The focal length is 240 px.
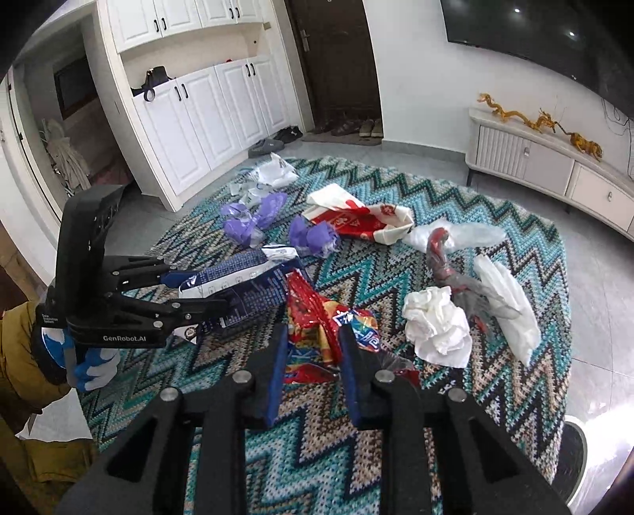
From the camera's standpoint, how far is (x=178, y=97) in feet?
3.957

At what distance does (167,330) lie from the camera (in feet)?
0.477

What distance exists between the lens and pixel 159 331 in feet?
0.447

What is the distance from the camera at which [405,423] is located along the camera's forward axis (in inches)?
2.11

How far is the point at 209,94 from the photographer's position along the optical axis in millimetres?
1396

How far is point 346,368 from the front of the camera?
0.089 meters

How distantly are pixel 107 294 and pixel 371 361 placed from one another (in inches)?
7.56

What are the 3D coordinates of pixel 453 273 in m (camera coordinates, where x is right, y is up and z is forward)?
(0.127, -0.006, 0.194)

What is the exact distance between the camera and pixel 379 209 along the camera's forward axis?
0.251 m

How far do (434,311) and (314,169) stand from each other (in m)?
0.342

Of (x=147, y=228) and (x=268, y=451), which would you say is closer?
(x=268, y=451)

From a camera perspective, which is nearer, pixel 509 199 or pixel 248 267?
pixel 248 267

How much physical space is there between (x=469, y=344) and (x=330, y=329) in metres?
0.123

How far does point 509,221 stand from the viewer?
242 mm

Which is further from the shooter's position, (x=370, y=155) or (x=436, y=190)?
(x=370, y=155)

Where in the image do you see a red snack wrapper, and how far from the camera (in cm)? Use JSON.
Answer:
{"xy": [317, 321], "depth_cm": 12.3}

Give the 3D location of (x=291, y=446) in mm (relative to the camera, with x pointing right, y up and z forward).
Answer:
(-17, -131, 142)

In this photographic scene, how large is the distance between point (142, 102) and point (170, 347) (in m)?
1.697
